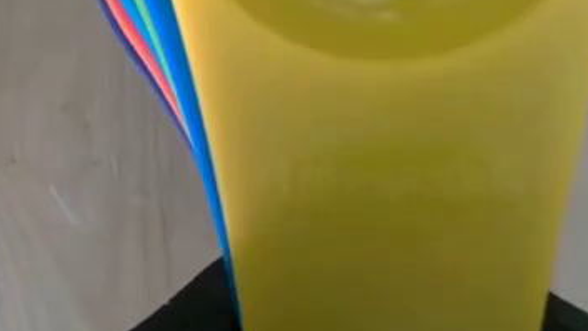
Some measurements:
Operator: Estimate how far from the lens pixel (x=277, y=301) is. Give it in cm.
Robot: From where the picture was taken, pixel (x=277, y=301) is about 6.7 cm away.
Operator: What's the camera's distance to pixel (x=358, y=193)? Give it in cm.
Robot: The camera sees pixel (x=358, y=193) at a depth of 6.0 cm.
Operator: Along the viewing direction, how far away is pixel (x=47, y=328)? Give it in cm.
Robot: In this image, the depth of pixel (x=47, y=328) is roughly 14.2 cm.
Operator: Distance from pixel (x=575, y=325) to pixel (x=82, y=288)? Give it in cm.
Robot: The distance from pixel (x=82, y=288) to pixel (x=575, y=325) is 11.7 cm.
